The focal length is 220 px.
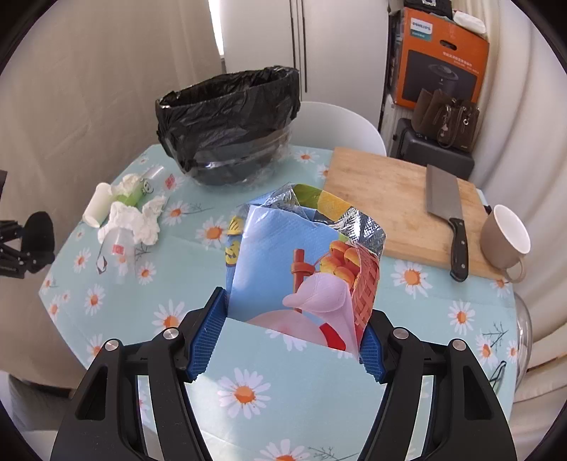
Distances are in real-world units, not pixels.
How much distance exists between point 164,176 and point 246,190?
164 millimetres

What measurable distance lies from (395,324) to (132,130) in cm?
102.9

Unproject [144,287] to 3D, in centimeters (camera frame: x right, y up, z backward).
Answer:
(-21.1, -7.8, -27.9)

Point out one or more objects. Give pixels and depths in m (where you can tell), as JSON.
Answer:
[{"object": "table", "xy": [301, 390], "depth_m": 0.191}, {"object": "white paper cup", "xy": [97, 206], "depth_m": 0.351}, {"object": "colourful foil snack bag", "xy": [301, 255], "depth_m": 0.093}, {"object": "beige mug", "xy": [507, 241]}, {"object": "white chair", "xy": [337, 124], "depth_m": 0.489}, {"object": "orange box", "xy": [443, 60]}]

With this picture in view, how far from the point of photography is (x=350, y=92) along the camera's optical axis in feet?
3.399

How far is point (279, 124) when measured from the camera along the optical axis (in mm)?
302

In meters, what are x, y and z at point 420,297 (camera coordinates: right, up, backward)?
(0.184, -0.082, -0.242)

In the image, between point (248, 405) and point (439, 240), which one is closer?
point (248, 405)

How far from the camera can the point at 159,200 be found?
0.368 metres

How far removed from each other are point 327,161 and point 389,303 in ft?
1.018

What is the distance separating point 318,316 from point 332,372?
0.166 meters

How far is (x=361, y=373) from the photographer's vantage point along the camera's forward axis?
196 millimetres

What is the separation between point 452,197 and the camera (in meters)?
0.322

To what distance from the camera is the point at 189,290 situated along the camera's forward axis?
27.5cm

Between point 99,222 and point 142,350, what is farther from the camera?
point 99,222

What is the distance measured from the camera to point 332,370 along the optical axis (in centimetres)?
20.3

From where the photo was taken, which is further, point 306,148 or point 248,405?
point 306,148

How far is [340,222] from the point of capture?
0.323 feet
